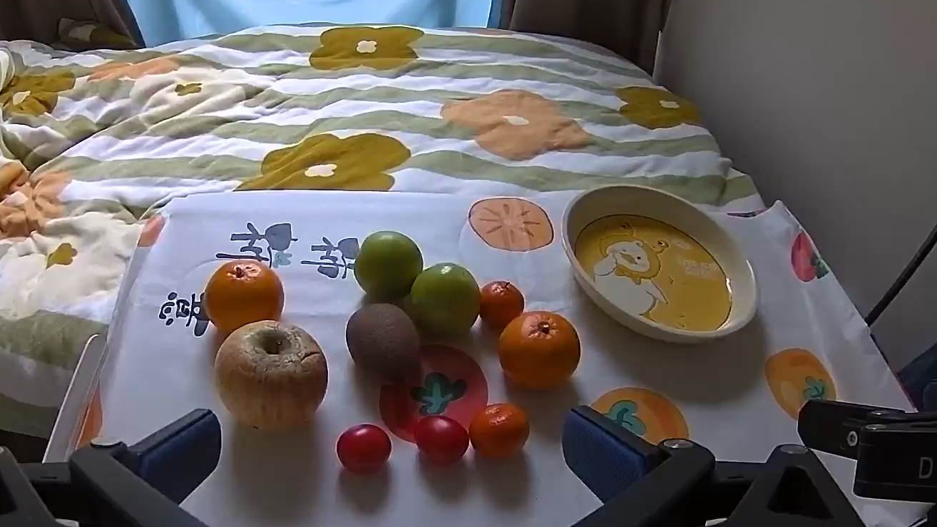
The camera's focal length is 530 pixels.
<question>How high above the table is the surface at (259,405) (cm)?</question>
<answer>4.6 cm</answer>
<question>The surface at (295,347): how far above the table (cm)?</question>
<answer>5.5 cm</answer>
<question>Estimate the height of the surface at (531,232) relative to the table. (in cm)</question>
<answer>0.0 cm</answer>
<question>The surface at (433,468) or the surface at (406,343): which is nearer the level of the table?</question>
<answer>the surface at (433,468)</answer>
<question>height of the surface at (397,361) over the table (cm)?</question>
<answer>2.5 cm</answer>
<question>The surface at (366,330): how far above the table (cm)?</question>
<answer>3.1 cm</answer>
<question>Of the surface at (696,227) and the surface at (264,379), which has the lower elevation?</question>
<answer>the surface at (696,227)</answer>
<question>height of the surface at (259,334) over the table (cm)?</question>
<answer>5.7 cm</answer>
